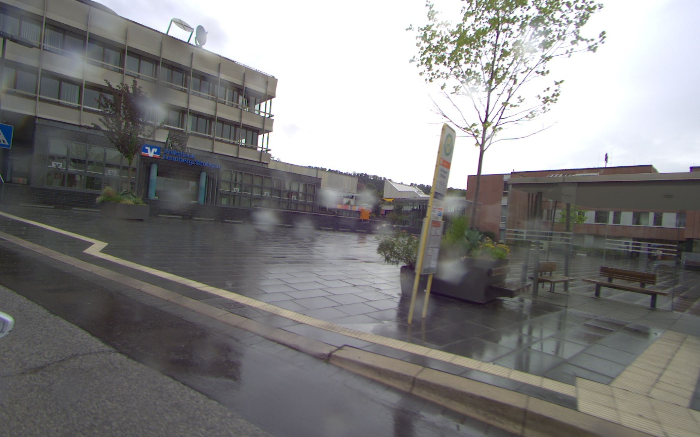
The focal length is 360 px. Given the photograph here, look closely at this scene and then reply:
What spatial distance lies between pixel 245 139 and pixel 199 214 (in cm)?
1586

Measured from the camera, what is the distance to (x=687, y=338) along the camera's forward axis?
6.26m

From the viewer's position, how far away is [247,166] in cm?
3202

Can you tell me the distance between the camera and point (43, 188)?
75.1ft

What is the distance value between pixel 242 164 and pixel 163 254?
23623 mm

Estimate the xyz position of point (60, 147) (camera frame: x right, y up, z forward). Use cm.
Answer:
(-1890, 506, 2333)

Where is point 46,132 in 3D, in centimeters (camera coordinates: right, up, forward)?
(-1931, 585, 2276)

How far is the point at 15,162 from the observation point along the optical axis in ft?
132

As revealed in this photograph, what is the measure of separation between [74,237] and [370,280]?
8.68 m

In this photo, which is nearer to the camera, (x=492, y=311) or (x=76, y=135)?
(x=492, y=311)

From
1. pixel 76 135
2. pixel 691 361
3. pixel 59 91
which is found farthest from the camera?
pixel 59 91

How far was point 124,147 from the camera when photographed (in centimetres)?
1735

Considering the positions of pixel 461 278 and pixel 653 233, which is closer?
pixel 461 278

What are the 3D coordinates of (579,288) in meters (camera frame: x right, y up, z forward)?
(6.73, -1.72, 10.63)

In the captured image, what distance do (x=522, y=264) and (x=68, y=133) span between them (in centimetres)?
2778

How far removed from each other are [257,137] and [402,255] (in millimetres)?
33792

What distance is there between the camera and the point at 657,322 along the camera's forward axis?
24.3 feet

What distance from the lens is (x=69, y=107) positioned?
2740 centimetres

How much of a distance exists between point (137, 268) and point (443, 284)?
6393 mm

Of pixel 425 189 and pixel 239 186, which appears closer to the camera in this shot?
pixel 425 189

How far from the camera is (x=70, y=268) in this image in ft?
23.0

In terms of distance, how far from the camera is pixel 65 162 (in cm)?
2356

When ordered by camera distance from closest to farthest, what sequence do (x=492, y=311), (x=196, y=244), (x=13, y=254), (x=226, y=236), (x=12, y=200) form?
(x=492, y=311) < (x=13, y=254) < (x=196, y=244) < (x=226, y=236) < (x=12, y=200)
